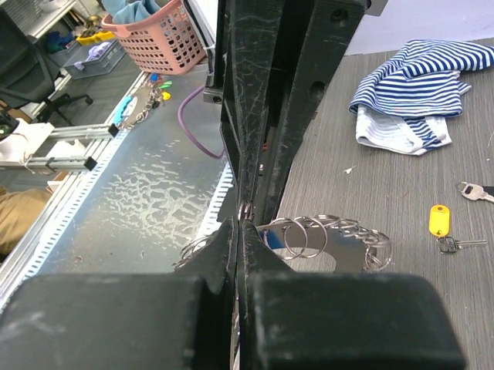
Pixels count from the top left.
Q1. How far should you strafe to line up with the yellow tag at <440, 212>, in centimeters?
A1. 26.9 centimetres right.

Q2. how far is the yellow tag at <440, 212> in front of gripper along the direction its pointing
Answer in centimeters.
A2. Around 15.4 centimetres.

